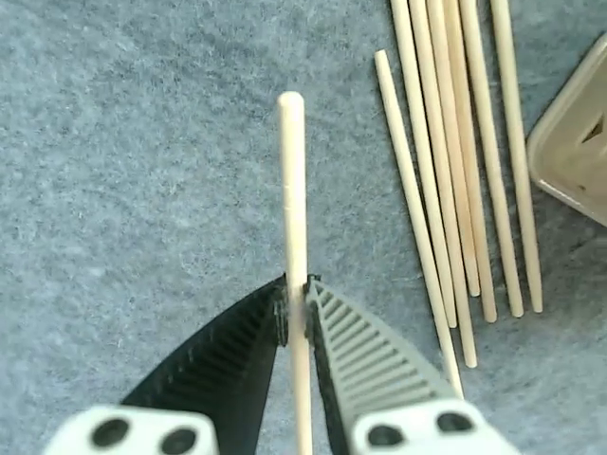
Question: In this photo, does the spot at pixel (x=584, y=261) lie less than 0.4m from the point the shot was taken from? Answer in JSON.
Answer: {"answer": true}

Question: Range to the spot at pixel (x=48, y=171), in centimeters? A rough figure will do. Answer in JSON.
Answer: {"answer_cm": 18}

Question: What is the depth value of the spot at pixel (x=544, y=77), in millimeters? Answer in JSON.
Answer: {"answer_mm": 173}

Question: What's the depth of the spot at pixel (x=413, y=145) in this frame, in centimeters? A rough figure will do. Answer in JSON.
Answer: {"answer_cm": 18}

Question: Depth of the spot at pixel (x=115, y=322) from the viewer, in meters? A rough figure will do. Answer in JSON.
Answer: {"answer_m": 0.21}

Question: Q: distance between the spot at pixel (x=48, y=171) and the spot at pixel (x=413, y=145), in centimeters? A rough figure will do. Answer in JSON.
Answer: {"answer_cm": 16}

